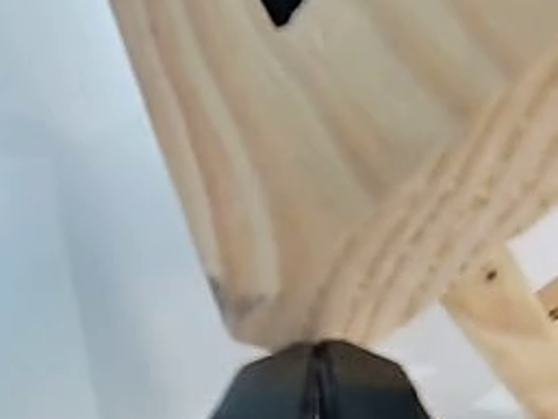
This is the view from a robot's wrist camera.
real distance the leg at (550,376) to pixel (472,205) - 11.9 cm
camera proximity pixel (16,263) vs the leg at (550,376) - the leg at (550,376)
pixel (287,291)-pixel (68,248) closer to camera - pixel (287,291)
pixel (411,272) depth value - 10.4 cm
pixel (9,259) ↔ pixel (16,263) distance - 0.6 cm
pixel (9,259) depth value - 37.8 cm
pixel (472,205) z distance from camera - 9.8 cm
